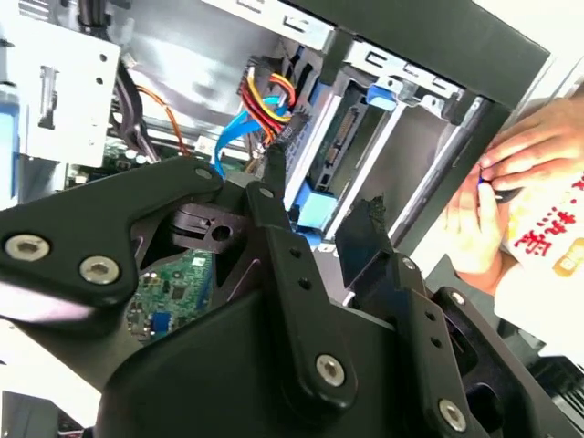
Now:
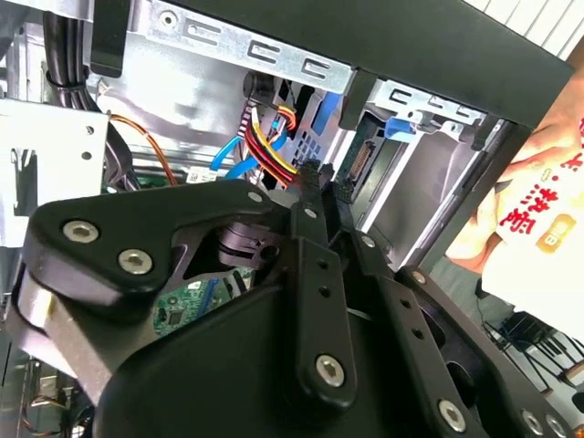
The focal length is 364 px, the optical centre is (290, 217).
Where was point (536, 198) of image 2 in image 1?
[553, 221]
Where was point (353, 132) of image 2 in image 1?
[338, 98]
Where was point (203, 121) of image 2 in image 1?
[218, 103]
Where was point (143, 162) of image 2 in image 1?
[160, 135]
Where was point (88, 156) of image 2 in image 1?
[101, 81]
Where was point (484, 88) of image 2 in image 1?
[458, 60]
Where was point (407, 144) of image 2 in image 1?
[390, 113]
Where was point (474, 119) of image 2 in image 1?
[451, 92]
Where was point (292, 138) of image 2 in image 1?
[291, 112]
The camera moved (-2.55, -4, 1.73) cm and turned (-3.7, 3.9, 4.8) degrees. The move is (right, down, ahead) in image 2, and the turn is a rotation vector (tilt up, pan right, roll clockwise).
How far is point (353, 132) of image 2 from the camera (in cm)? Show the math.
Match in image 1: (338, 98)
Lens distortion: small
Without the rotation = (338, 98) rotated by (3.7, -3.9, -4.8) degrees = (303, 70)
Shift in y = 70 - 132 = -62 px
Pixels from centre = 70 - 217 = -147 px
Depth = (focal length · move down - pixels from centre · move ahead) / shift = (364 · (-4) - (-147) · 1.73) / (-62) = (-1456 - (-254.31)) / (-62) = -1201.69 / (-62) = 19.4 cm
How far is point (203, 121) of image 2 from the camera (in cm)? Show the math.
Match in image 1: (218, 103)
Lens distortion: small
Without the rotation = (218, 103) rotated by (3.7, -3.9, -4.8) degrees = (179, 82)
Shift in y = 82 - 121 = -39 px
Pixels from centre = 82 - 217 = -135 px
Depth = (focal length · move down - pixels from centre · move ahead) / shift = (364 · (-4) - (-135) · 1.73) / (-39) = (-1456 - (-233.55)) / (-39) = -1222.45 / (-39) = 31.3 cm
